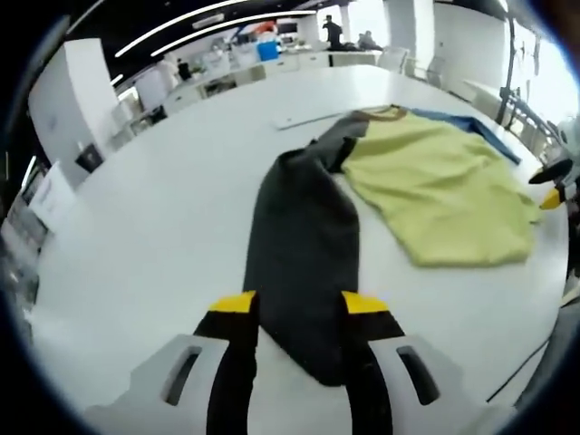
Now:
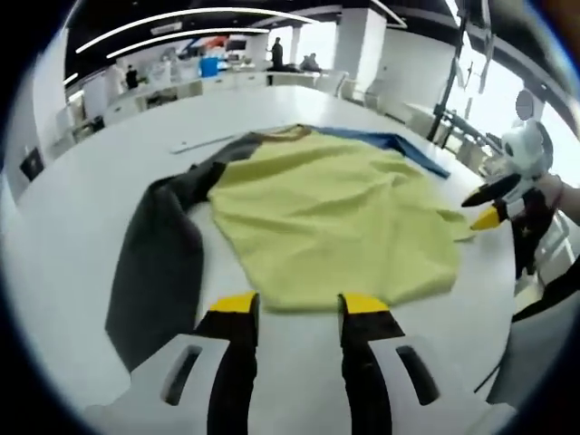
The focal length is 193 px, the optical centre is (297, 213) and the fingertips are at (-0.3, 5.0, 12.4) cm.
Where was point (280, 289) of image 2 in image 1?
[422, 248]
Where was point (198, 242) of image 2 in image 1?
[350, 208]
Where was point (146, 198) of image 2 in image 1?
[276, 168]
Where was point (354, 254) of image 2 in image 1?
[467, 222]
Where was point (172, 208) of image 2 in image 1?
[320, 177]
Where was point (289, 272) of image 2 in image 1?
[427, 234]
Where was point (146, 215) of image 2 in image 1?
[280, 184]
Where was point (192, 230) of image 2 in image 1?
[345, 197]
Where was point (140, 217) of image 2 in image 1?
[272, 186]
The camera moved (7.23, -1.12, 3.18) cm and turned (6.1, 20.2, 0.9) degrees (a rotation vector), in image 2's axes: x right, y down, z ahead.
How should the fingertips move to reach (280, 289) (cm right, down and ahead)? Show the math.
Same point in image 1: (422, 248)
Lens distortion: too large to triangulate
Depth by eye ≈ 14.2 cm
Right of the camera ≈ -1.3 cm
Down from the camera ≈ 5.9 cm
From the fingertips = (right, down, depth) - fingertips = (-1.3, 5.9, 14.2) - (-0.3, 5.0, 12.4) = (-1.0, 0.9, 1.8) cm
Would closing now pinch that exact spot? no
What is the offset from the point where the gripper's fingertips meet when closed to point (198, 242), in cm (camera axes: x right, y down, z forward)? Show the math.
Same point in image 1: (350, 208)
Lens distortion: too large to triangulate
Depth by eye ≈ 15.3 cm
Right of the camera ≈ -8.8 cm
Down from the camera ≈ 2.5 cm
From the fingertips = (right, down, depth) - fingertips = (-8.8, 2.5, 15.3) - (-0.3, 5.0, 12.4) = (-8.5, -2.5, 2.9) cm
Would closing now pinch that exact spot? no
